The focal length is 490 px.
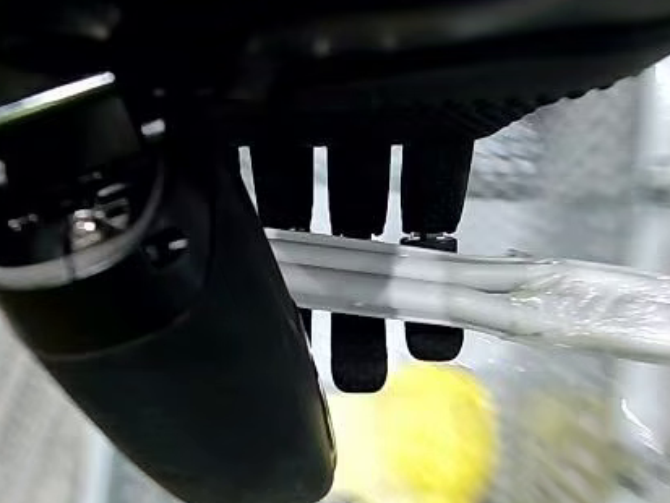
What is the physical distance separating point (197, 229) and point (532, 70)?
46 mm

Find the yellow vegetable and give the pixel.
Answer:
(425,458)

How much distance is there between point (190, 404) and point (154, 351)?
0.01 meters

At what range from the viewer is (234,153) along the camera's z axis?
0.07 m

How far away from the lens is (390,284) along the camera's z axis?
0.353ft

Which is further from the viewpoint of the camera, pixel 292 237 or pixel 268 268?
pixel 292 237

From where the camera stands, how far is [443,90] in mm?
66

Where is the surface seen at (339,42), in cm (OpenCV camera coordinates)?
(0.0, -2.4, 5.8)

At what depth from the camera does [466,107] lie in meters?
0.07

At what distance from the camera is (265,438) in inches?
2.89

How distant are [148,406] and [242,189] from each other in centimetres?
3.2

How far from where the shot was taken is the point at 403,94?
6.6 cm

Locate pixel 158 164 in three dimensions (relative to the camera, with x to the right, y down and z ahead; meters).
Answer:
(-0.021, -0.010, 0.059)

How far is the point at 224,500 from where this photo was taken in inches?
3.13

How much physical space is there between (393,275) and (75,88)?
0.07 meters

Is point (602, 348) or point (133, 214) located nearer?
point (133, 214)

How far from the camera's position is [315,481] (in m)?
0.09

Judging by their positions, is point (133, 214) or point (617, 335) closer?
point (133, 214)
